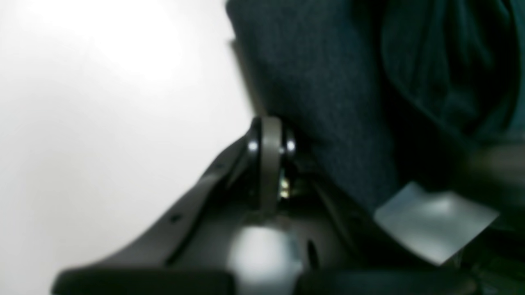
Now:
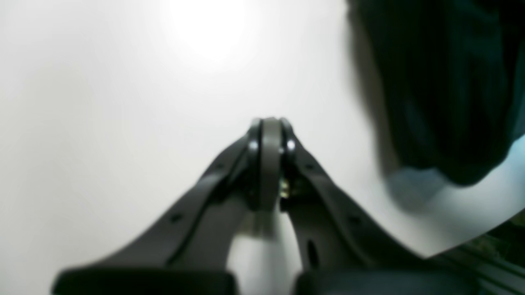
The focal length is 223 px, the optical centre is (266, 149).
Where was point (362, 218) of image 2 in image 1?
on the gripper
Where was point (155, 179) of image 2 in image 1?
out of view
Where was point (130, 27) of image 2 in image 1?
out of view
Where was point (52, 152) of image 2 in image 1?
out of view
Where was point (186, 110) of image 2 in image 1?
out of view
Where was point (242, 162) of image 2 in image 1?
on the gripper
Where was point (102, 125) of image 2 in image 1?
out of view
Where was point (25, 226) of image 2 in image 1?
out of view
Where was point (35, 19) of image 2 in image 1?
out of view
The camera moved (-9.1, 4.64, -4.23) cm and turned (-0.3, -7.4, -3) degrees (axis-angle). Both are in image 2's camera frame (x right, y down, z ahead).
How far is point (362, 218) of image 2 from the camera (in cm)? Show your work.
Same point in image 1: it moves with the camera, so can't triangulate
Depth by eye ≈ 6.3 cm
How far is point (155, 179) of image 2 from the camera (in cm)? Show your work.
Same point in image 1: out of view, so can't triangulate
Depth by eye ≈ 12.0 cm
